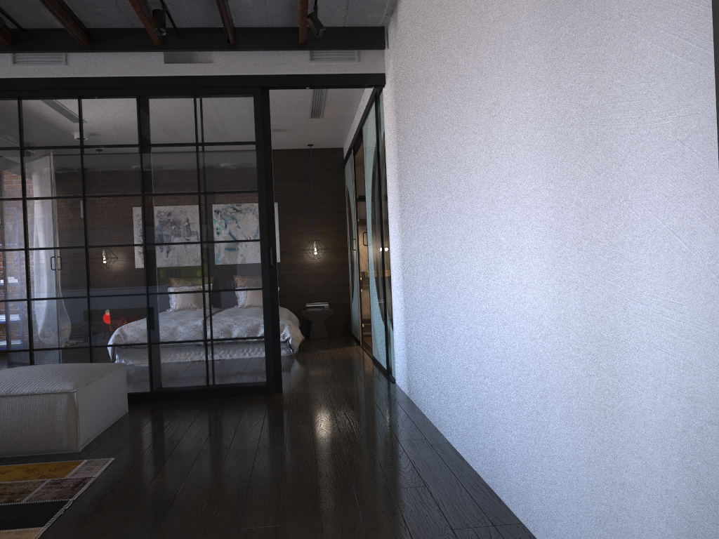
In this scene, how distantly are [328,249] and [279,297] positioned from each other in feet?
3.25

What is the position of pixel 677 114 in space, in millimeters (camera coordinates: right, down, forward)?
(623, -311, 1218)

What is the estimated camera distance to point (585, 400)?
1.67 meters

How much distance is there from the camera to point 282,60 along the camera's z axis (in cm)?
477

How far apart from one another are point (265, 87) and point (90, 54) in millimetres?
1295

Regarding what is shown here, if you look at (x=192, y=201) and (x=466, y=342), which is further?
(x=192, y=201)

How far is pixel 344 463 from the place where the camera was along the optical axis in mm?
2980

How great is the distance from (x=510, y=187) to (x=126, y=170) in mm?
3431

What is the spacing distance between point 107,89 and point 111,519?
3373 millimetres

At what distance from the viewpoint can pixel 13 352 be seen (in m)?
4.61

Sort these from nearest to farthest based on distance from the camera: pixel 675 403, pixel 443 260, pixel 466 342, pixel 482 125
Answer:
pixel 675 403 < pixel 482 125 < pixel 466 342 < pixel 443 260

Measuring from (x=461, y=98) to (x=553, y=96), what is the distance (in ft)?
3.27

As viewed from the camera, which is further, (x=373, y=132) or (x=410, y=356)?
(x=373, y=132)

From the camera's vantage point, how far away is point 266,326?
4778 mm

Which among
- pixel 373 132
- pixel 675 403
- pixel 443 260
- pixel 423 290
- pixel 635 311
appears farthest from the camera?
pixel 373 132

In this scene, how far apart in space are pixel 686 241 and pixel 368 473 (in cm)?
197

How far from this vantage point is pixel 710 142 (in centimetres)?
113

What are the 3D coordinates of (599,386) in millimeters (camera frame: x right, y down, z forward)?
(614, 288, 1588)

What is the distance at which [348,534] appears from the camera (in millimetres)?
2175

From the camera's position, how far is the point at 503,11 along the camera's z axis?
2.17 m

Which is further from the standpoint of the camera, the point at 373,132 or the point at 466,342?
the point at 373,132

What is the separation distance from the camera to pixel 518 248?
6.97 feet

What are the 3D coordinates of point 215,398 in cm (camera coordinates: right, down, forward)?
(-109, 95, 473)
